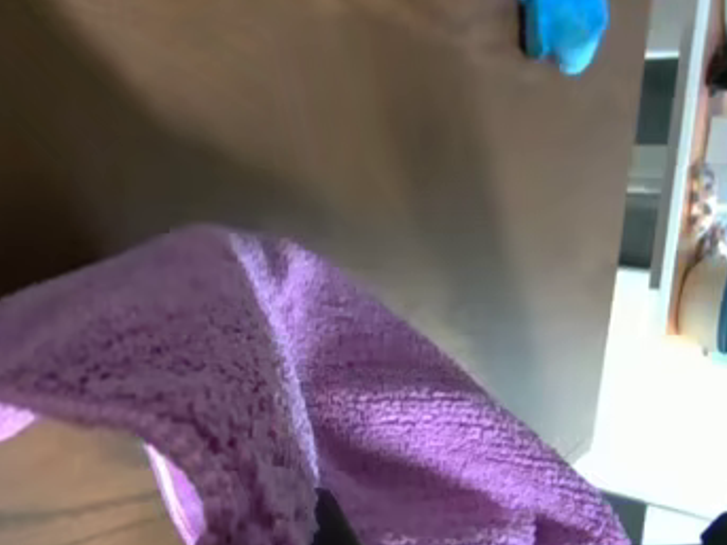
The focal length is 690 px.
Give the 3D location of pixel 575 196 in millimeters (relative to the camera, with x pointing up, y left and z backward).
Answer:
(83, -228, -787)

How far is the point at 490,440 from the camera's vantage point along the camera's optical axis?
0.238m

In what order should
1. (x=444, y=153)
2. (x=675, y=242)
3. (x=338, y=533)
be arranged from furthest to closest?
(x=675, y=242), (x=444, y=153), (x=338, y=533)

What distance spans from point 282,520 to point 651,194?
127.2cm

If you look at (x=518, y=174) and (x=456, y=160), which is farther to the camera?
(x=518, y=174)

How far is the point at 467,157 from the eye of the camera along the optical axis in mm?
562

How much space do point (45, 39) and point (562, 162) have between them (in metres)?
0.586

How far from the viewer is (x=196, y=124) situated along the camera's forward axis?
323mm

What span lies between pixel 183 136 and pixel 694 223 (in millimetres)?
1143

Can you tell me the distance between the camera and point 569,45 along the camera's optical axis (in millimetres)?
598

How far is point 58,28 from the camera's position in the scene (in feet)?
0.841

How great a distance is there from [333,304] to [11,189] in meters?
0.131

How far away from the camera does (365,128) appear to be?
0.442 m

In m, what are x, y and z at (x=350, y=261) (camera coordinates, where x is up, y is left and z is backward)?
(0.007, 0.009, -0.447)

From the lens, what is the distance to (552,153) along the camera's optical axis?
2.342 ft

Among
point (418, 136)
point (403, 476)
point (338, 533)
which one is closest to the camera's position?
point (338, 533)

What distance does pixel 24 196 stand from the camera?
254 millimetres

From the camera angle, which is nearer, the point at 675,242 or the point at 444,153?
the point at 444,153

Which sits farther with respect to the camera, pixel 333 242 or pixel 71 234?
pixel 333 242

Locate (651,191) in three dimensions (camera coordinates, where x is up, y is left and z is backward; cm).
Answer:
(13.6, -48.3, -123.6)

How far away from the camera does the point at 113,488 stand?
31.0 cm

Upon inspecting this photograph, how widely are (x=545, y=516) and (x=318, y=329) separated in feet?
0.339

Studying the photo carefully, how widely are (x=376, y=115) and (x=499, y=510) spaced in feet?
0.913
